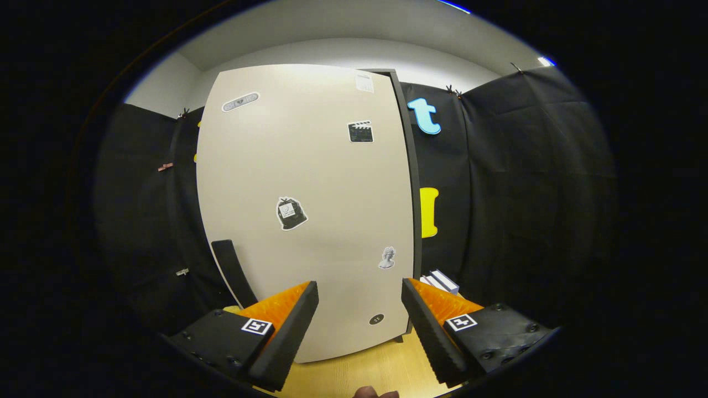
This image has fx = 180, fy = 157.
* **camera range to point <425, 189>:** 87 cm
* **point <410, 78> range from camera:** 80 cm
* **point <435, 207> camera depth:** 90 cm
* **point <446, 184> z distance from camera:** 89 cm
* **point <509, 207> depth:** 70 cm
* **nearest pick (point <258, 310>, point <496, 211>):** Point <258, 310>
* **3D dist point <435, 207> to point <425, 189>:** 13 cm
